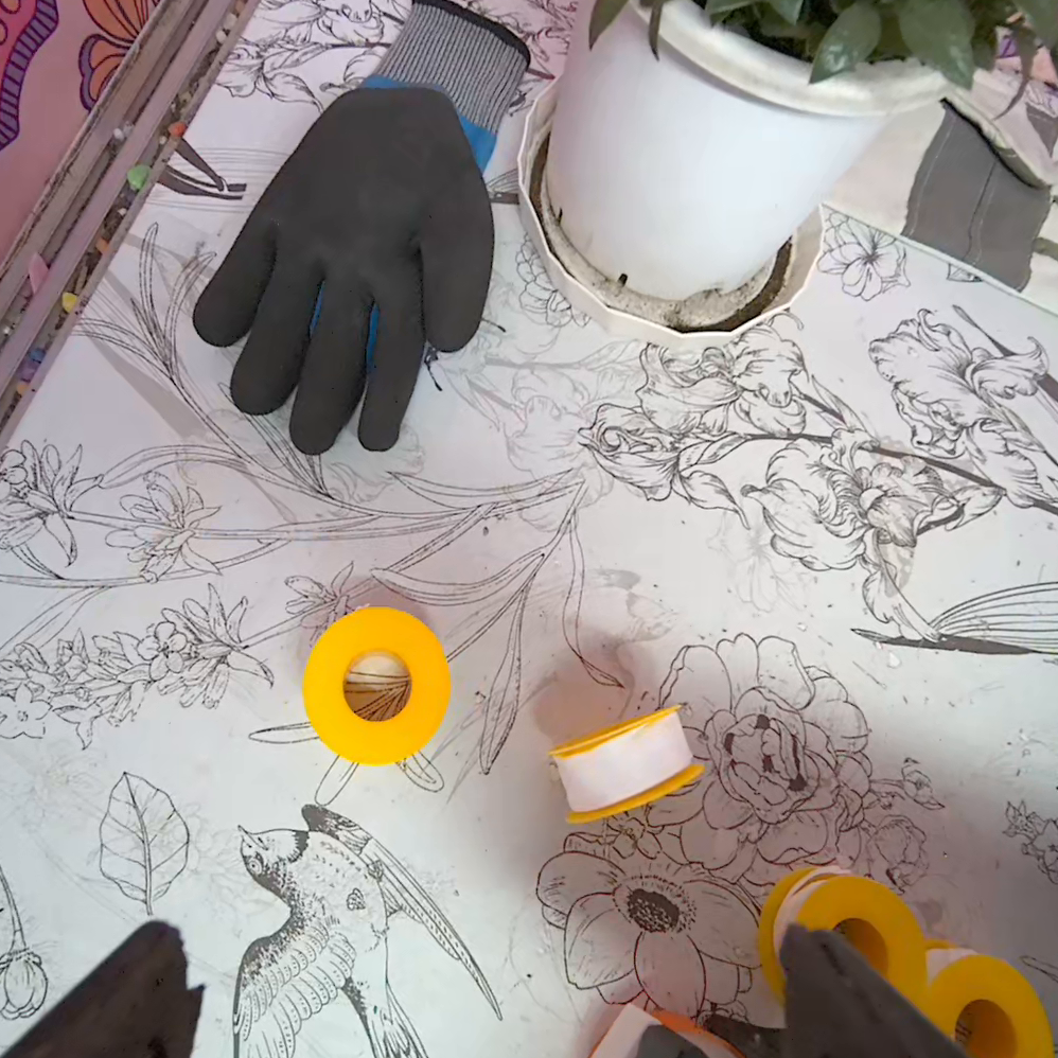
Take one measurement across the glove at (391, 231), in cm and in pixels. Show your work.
Physical size ≈ 11.2 cm
Edge pixels: (287, 160), (485, 296)
Size in pixels = √((485 − 287)² + (296 − 160)²) = 240 px
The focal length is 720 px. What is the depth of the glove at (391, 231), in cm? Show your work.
Distance = focal length × physical size / size in pixels = 720 × 11.2 / 240 = 33.6 cm
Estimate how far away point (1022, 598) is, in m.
0.36
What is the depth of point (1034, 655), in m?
0.36
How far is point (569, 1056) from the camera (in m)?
0.28
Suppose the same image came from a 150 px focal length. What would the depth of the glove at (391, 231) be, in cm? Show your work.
Distance = focal length × physical size / size in pixels = 150 × 11.2 / 240 = 7.0 cm
